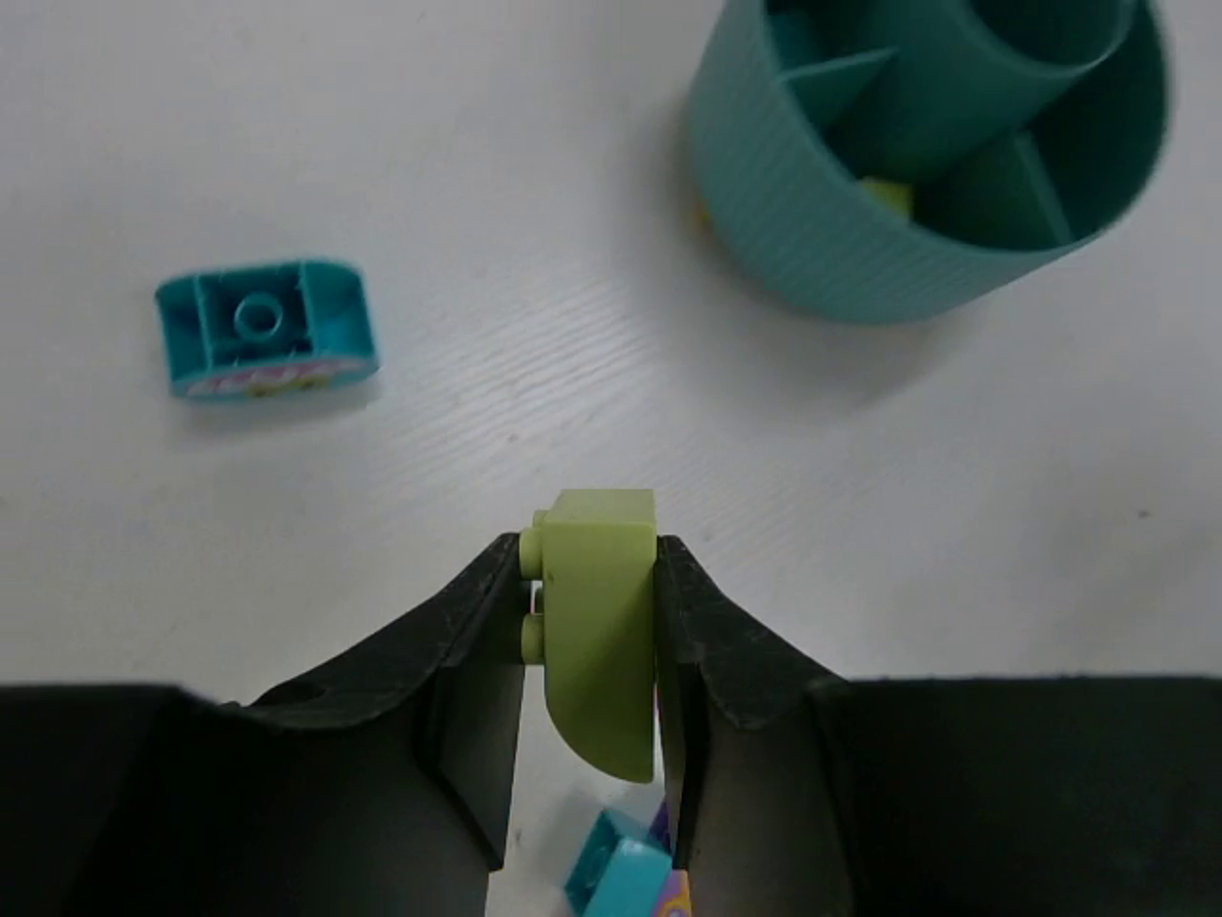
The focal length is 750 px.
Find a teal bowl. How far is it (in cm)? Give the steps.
Position in the image: (860, 251)
Edge pixels: (692, 162), (1158, 162)
Size in the image = 1158 - 692 = 466 px
Real size ≈ 15.4 cm
Depth = focal length * real size / size in the image = 750 * 15.4 / 466 = 24.8 cm
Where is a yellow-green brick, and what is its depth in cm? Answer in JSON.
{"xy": [600, 640], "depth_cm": 13.0}
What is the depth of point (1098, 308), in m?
0.344
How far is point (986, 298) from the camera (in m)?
0.331
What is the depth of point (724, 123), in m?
0.249
